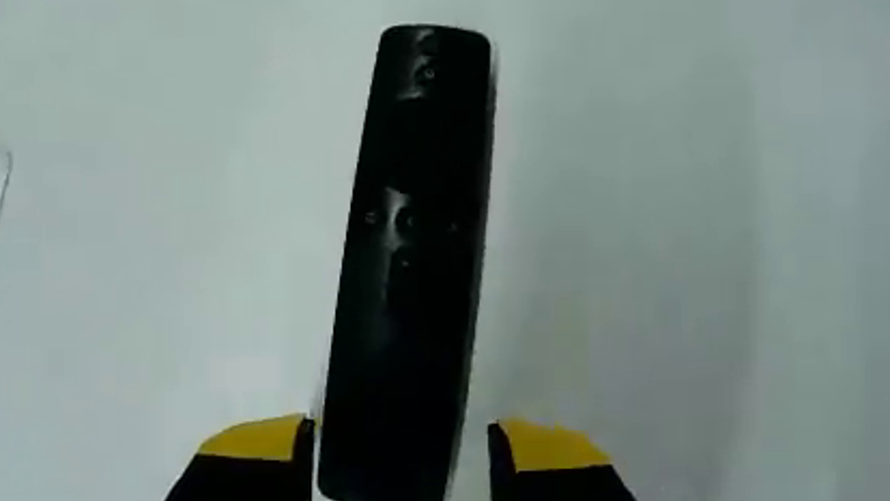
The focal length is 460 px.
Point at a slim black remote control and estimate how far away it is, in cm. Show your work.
Pixel: (407, 267)
Edges: (342, 259), (481, 278)
Apparent size = √((481 − 342)² + (278 − 259)²) = 140 px
Real size ≈ 4.0 cm
Distance = focal length × real size ÷ apparent size = 460 × 4.0 ÷ 140 = 13.1 cm
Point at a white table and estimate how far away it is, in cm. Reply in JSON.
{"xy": [684, 74], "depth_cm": 15.3}
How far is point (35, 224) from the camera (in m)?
0.148
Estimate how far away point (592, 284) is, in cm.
13.4
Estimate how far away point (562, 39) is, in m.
0.157
